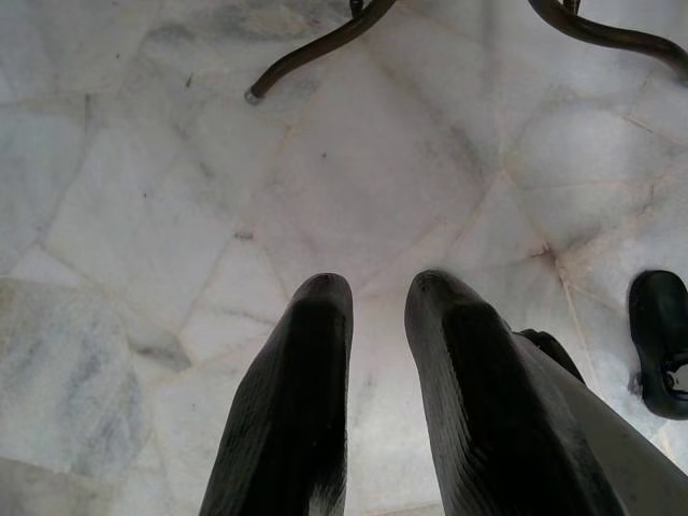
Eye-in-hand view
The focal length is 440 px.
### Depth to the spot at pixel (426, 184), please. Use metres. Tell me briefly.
0.677 m from the camera.

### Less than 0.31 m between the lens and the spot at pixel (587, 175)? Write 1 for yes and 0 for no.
0

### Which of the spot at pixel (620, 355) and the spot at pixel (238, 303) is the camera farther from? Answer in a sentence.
It would be the spot at pixel (238, 303).

